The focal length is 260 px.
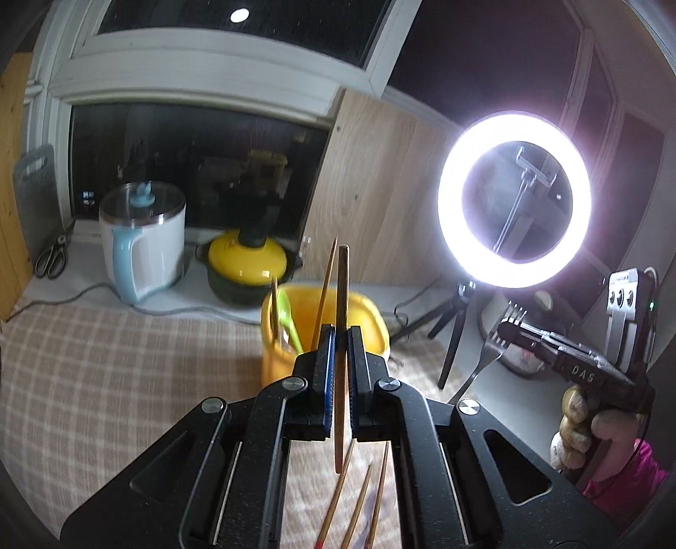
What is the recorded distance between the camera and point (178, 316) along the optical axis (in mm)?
368

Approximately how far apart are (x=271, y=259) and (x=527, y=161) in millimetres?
430

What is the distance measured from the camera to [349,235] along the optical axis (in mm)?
562

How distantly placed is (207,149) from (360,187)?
335 mm

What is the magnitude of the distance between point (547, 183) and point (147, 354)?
62.5 centimetres

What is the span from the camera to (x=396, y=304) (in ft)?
2.05

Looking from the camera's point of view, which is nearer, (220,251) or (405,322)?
(220,251)

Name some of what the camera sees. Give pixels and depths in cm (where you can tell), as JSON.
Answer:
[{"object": "yellow-lidded pot", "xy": [247, 266], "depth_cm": 40.1}, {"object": "flat wooden chopstick", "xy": [343, 287], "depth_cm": 13.7}, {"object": "yellow container", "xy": [372, 321], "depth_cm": 33.2}, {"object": "metal fork", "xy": [486, 359]}, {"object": "green spoon", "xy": [285, 311], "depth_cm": 31.3}, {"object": "white kettle", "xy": [143, 245], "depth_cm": 31.1}]

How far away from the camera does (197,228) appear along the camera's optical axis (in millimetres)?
549

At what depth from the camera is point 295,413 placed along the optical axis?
0.229 feet

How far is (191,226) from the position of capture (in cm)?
54.2

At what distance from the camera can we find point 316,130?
1.658ft

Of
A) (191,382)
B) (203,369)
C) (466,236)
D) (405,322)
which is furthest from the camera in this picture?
(405,322)

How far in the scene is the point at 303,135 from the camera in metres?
0.51

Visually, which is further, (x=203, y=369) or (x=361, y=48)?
(x=361, y=48)

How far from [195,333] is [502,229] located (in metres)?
0.50

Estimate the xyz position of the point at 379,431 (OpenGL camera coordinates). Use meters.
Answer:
(0.012, -0.049, -0.066)

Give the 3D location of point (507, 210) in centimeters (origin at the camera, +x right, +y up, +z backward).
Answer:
(24.7, 8.3, -31.8)
